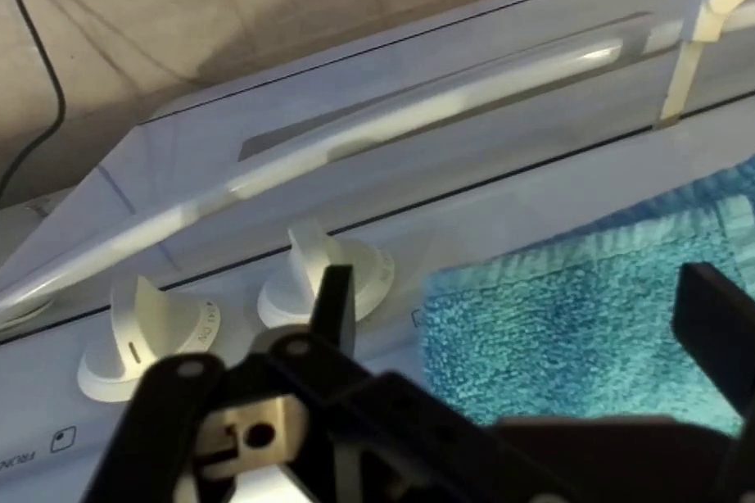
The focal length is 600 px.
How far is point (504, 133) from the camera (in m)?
0.36
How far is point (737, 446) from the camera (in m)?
0.08
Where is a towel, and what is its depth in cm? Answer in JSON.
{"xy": [551, 344], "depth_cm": 18.6}
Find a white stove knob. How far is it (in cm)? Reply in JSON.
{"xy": [161, 324], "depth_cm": 24.0}
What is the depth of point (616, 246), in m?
0.19
